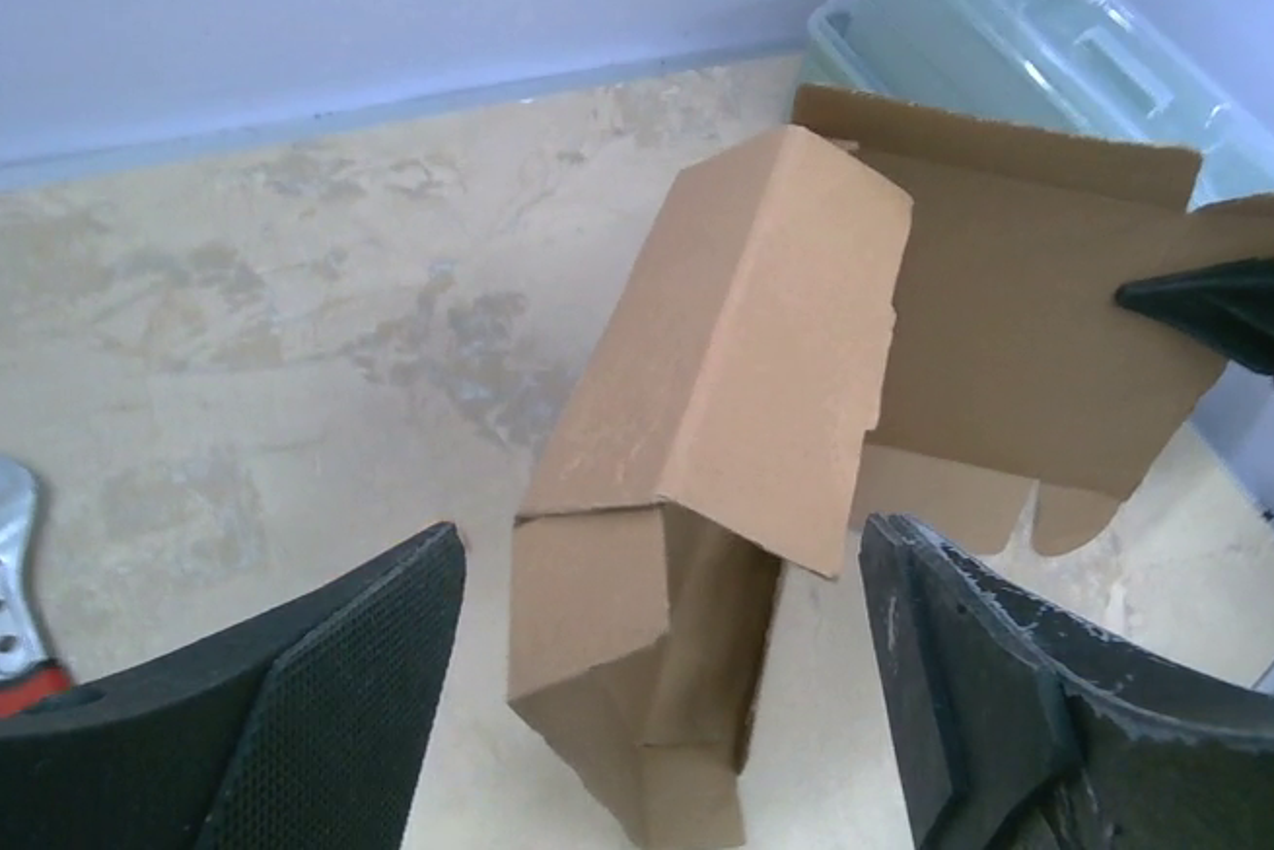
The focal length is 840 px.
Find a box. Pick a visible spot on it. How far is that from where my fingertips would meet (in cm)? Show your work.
Where the fingertips would meet: pixel (675, 528), depth ≈ 14.8 cm
Box: pixel (870, 349), depth ≈ 29.4 cm
Forward = object depth − fingertip depth = 29.4 − 14.8 = 14.6 cm
Right of the fingertips ≈ 6.0 cm
Down from the fingertips ≈ -3.9 cm
Distance = √(forward² + right² + down²) = √(14.6² + 6.0² + (-3.9)²) = 16.3 cm
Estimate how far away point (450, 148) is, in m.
0.649
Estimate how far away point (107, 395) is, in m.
0.474
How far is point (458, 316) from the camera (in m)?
0.575
